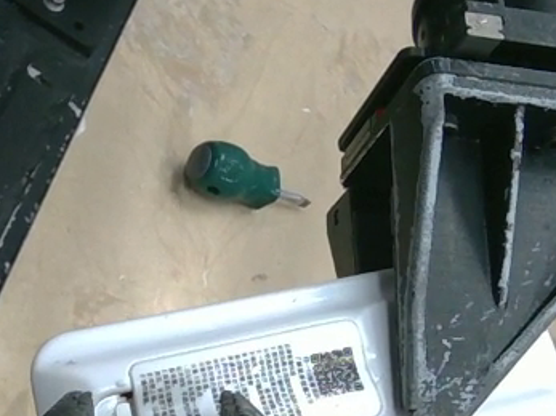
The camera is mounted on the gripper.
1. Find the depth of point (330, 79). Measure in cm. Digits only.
55.5
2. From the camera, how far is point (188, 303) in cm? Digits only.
39.5
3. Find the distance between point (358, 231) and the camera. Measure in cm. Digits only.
20.6
